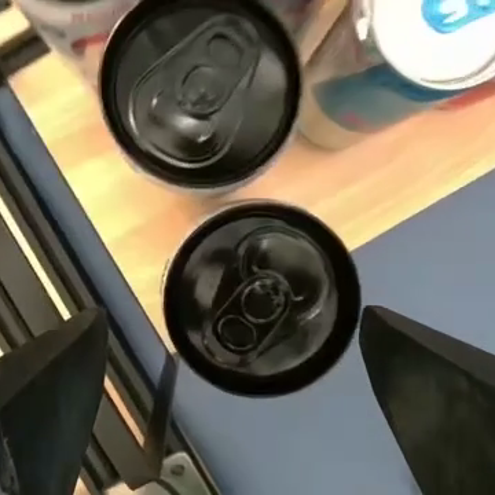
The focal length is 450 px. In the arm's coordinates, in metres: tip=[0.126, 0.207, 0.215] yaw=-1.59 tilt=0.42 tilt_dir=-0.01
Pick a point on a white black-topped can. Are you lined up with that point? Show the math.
White black-topped can: pixel (261, 297)
Where the gripper would land: (210, 300)
Gap right in the picture ≈ 0.008 m
Gap up in the picture ≈ 0.008 m
Picture right, in the arm's axes = (cos(yaw), sin(yaw)) = (cos(-1.59), sin(-1.59)) = (-0.019, -1.000)
Picture up, in the arm's axes = (-sin(yaw), cos(yaw)) = (1.000, -0.019)
Move = gap right · picture right + gap up · picture up = 0.008 · (-0.019, -1.000) + 0.008 · (1.000, -0.019) = (0.008, -0.008) m
Target = tip + move = (0.126, 0.207) + (0.008, -0.008) = (0.134, 0.199) m
Distance to move = √(0.008² + (-0.008)²) = 0.011 m
Lined up (within 0.02 m)? 0.011 < 0.02, so yes
